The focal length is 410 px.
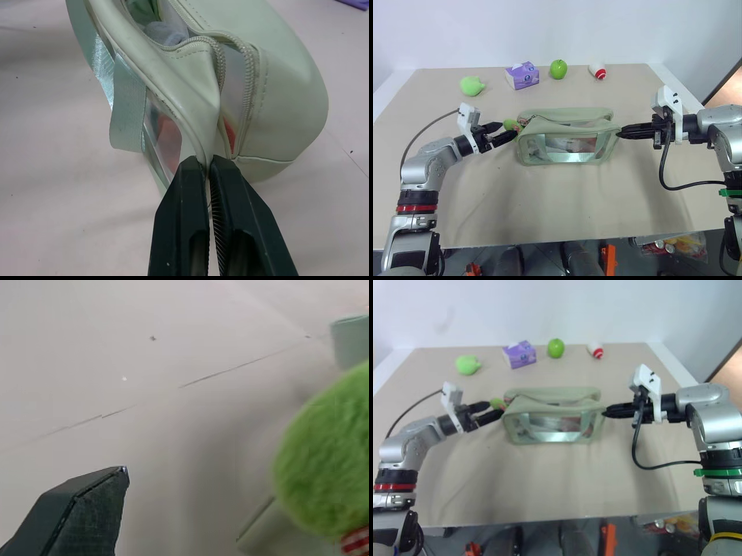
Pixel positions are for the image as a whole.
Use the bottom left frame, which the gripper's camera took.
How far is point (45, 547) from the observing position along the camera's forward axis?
65 mm

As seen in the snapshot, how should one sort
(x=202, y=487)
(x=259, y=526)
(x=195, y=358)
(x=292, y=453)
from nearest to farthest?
(x=292, y=453), (x=259, y=526), (x=202, y=487), (x=195, y=358)

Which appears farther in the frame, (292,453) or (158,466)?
(158,466)

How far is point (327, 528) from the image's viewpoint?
0.09m

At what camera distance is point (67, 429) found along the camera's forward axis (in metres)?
0.23

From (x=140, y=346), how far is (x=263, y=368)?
0.09 m

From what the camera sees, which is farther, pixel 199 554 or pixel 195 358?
pixel 195 358

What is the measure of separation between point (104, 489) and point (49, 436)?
0.14 meters

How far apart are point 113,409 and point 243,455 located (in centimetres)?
8.0

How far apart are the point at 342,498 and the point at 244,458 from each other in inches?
5.56

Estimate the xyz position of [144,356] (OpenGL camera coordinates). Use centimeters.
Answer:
(-2.6, 4.3, -29.6)

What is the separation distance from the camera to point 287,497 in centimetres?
9.1

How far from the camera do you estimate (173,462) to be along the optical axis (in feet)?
0.71

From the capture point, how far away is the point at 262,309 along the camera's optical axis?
16.09 inches

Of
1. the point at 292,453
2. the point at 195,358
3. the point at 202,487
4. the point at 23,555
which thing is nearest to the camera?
the point at 23,555

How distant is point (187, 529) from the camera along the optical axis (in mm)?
184

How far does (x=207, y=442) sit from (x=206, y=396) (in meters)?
0.04

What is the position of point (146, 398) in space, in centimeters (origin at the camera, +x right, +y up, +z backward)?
(-2.3, 1.1, -25.6)

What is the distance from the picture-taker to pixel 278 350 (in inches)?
13.67

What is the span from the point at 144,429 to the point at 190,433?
0.086 ft

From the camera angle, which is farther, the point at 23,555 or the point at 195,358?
the point at 195,358

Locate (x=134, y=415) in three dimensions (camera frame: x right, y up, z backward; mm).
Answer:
(-28, 1, -243)

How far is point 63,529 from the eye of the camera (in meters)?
0.07
